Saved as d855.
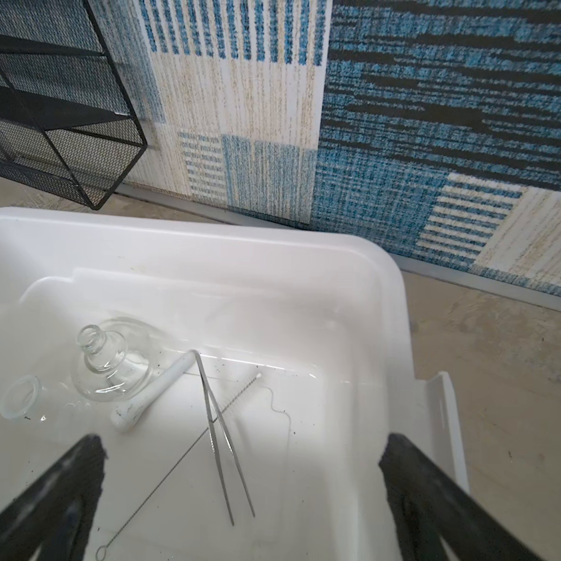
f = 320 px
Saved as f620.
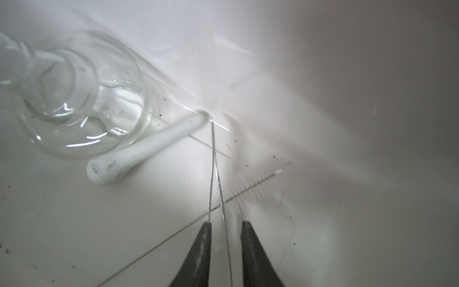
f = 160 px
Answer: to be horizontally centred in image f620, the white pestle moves right.
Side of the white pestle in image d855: left.
